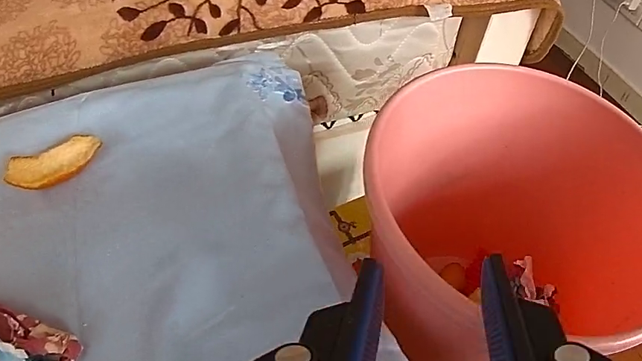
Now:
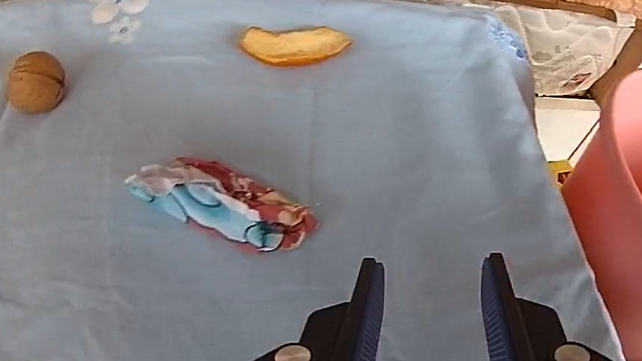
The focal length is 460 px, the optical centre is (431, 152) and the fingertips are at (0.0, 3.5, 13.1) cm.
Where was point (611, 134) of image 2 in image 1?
[374, 167]
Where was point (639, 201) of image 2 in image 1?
[415, 241]
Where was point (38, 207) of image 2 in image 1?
out of view
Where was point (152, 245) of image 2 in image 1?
out of view
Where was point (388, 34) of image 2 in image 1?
[139, 122]
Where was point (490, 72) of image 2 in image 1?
[243, 133]
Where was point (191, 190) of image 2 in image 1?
out of view
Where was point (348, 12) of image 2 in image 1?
[102, 109]
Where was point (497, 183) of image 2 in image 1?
[252, 261]
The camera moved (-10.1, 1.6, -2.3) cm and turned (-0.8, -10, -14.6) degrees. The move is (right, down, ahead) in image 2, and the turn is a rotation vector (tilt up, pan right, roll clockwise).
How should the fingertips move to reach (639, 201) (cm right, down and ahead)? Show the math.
Match in image 1: (415, 241)
Lens distortion: too large to triangulate
Depth ≈ 23.3 cm
Right of the camera ≈ 11.4 cm
Down from the camera ≈ 2.6 cm
From the fingertips = (right, down, depth) − fingertips = (11.4, 2.6, 23.3) − (0.0, 3.5, 13.1) = (11.4, -0.9, 10.2) cm
Between the fingers? no
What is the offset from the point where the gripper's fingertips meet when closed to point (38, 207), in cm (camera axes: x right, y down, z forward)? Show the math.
Match in image 1: out of view, so can't triangulate
Depth ≈ 16.5 cm
Right of the camera ≈ -19.6 cm
Down from the camera ≈ 2.7 cm
From the fingertips = (right, down, depth) − fingertips = (-19.6, 2.7, 16.5) − (0.0, 3.5, 13.1) = (-19.6, -0.8, 3.4) cm
Between the fingers? no
